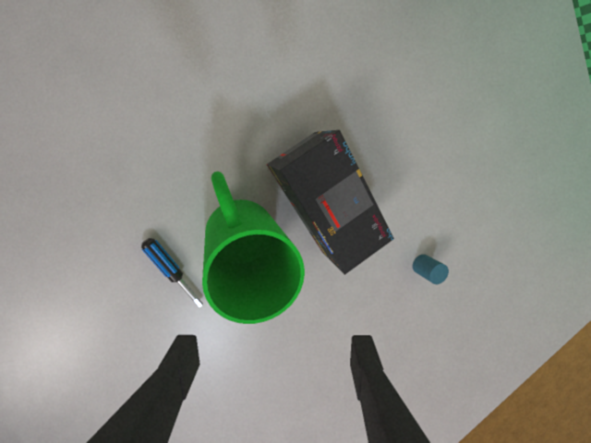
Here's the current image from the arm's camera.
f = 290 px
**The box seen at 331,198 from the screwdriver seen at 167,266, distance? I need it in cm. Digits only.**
17

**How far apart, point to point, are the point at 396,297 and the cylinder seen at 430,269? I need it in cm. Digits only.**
6

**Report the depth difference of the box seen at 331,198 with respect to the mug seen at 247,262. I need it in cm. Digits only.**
-5

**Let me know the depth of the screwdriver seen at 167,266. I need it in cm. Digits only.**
27

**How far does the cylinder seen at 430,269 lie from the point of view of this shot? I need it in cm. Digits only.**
34

